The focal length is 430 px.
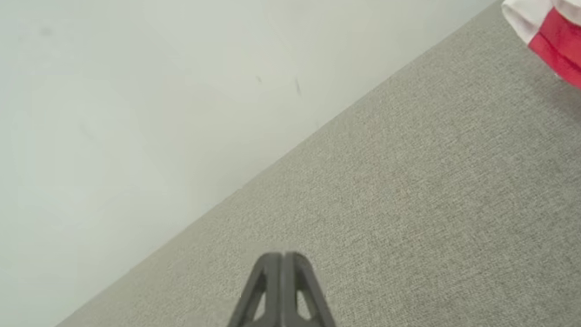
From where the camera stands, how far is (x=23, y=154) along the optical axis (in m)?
0.596

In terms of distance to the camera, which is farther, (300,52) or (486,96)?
(300,52)

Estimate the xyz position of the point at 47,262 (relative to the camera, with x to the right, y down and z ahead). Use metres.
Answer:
(-0.409, 0.165, 0.701)

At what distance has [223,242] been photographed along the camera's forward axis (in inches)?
13.89

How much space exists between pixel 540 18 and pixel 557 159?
0.060m

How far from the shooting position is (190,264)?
36.6cm

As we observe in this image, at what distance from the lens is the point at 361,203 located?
0.851 ft

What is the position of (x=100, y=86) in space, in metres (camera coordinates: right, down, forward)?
(-0.236, -0.095, 0.547)

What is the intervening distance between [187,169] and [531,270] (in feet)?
1.665

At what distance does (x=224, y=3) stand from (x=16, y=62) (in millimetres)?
266

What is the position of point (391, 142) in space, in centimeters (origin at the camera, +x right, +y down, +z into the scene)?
(6.8, -1.4, 28.9)

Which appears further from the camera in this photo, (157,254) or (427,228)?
(157,254)

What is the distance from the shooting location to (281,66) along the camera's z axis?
53.3 cm

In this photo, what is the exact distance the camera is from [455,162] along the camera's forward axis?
231mm

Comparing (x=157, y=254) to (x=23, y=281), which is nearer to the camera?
(x=157, y=254)

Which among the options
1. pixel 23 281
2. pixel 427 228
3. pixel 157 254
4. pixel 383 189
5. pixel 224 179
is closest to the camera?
pixel 427 228

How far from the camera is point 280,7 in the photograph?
1.637 feet

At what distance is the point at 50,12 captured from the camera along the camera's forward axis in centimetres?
50.2

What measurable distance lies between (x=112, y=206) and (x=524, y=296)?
1.973 ft

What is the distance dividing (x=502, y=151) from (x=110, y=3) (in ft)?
1.477

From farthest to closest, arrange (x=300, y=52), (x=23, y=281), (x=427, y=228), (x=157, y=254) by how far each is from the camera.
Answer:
(x=23, y=281) → (x=300, y=52) → (x=157, y=254) → (x=427, y=228)

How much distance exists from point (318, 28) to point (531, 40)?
13.66 inches

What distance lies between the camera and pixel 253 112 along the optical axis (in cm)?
56.3
